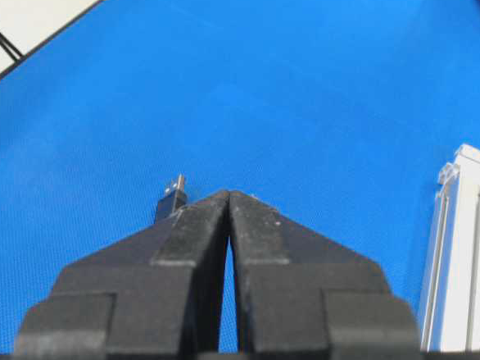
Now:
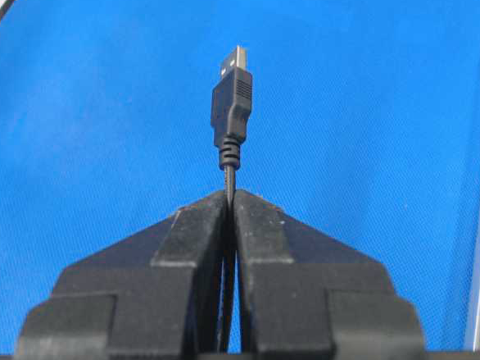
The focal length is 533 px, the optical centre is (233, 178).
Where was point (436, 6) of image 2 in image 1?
[391, 134]
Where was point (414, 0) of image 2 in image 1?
[373, 127]
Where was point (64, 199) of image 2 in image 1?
[30, 234]
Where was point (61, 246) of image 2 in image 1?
[17, 275]
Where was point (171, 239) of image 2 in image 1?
on the gripper
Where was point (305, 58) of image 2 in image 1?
[275, 154]
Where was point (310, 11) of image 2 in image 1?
[283, 118]
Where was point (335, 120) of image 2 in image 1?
[296, 208]
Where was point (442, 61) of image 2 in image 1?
[393, 177]
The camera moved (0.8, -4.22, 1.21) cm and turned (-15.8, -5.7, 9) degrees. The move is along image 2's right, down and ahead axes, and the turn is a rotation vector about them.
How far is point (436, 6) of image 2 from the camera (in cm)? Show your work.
Same point in image 1: (391, 134)
Lens distortion: small
Without the rotation = (391, 134) rotated by (15.8, 5.7, -9) degrees = (442, -58)
Parallax in y = -58 − 6 = -64 px
Pixels from centre = -58 − 178 = -236 px
Depth = (focal length × move down − pixels from centre × move ahead) / parallax = (533 × (-4.22) − (-236) × 1.21) / (-64) = (-2249.26 − (-285.56)) / (-64) = -1963.7 / (-64) = 30.7 cm
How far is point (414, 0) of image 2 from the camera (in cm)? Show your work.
Same point in image 1: (373, 127)
Lens distortion: small
Without the rotation = (373, 127) rotated by (15.8, 5.7, -9) degrees = (421, -62)
Parallax in y = -62 − 0 = -62 px
Pixels from centre = -62 − 178 = -240 px
Depth = (focal length × move down − pixels from centre × move ahead) / parallax = (533 × (-4.22) − (-240) × 1.21) / (-62) = (-2249.26 − (-290.4)) / (-62) = -1958.86 / (-62) = 31.6 cm
